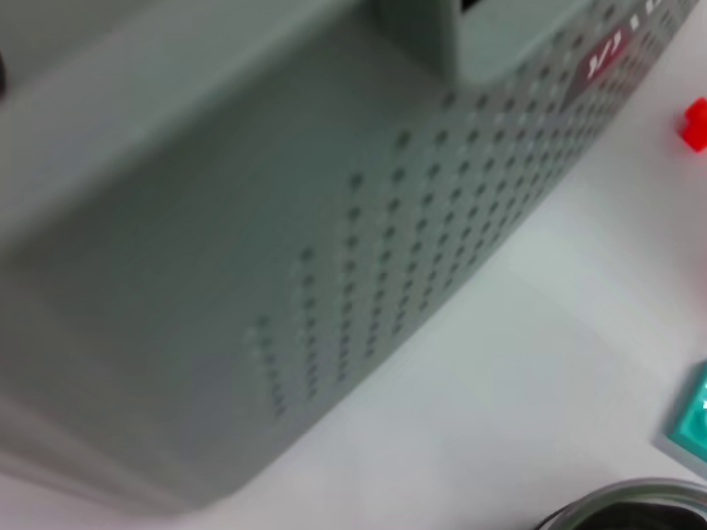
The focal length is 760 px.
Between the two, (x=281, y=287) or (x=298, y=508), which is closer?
(x=281, y=287)

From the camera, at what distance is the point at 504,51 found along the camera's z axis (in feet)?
0.327

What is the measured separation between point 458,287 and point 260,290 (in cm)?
13.8

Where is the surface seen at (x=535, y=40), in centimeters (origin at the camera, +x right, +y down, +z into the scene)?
(2.4, -3.0, 10.2)

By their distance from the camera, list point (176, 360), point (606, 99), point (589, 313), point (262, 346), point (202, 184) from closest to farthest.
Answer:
point (202, 184), point (176, 360), point (262, 346), point (606, 99), point (589, 313)

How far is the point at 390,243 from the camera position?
0.482 feet

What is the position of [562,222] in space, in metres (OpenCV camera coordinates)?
(0.073, -0.015, 0.270)

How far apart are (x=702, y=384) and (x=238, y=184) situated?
0.202m

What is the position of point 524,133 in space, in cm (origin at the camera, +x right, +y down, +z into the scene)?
(3.7, -2.8, 16.5)

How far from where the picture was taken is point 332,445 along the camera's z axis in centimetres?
23.3

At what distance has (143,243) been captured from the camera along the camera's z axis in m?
0.078

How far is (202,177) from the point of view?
0.251 feet

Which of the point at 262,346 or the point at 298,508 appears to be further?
the point at 298,508

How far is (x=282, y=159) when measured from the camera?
0.086 metres

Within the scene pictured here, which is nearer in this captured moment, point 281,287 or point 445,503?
point 281,287

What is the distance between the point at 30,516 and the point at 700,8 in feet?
1.009

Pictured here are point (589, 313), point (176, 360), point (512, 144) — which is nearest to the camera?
point (176, 360)

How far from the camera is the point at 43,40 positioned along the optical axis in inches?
11.45

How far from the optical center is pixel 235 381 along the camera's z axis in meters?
0.137

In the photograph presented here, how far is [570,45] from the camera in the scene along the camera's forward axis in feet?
0.477

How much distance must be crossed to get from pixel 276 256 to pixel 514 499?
152 millimetres

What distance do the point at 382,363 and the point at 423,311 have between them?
27mm
